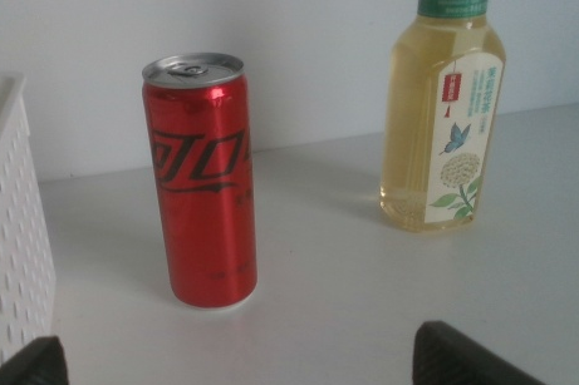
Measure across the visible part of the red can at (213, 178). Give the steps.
Physical size ≈ 5.3 cm
Endpoints: (156, 186), (252, 174)
Apparent size = √((252 - 156)² + (186 - 174)²) = 97 px
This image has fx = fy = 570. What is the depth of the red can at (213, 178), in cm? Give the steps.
Depth = focal length · physical size / apparent size = 570 · 5.3 / 97 = 31.1 cm
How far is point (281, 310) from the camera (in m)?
0.353
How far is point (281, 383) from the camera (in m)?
0.300
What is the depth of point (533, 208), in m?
0.439
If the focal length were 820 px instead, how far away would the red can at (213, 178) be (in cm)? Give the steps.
Depth = focal length · physical size / apparent size = 820 · 5.3 / 97 = 44.8 cm
